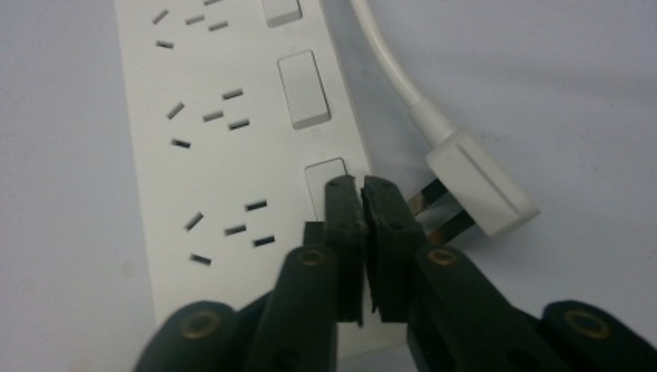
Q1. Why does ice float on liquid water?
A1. Ice floats because it is less dense than liquid water.

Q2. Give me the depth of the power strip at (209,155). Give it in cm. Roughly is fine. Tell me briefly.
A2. 12cm or so.

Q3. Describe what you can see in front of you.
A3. A white power strip with several sockets and switches lies on a pale surface. Beside it is a white plug on a white cable, with its prongs showing. My dark gripper fingers reach in from the bottom of the view.

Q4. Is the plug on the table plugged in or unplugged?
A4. Unplugged

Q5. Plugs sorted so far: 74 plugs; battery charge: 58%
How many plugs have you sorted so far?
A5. 74 plugs

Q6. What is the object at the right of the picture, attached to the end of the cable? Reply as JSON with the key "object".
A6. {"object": "white plug"}

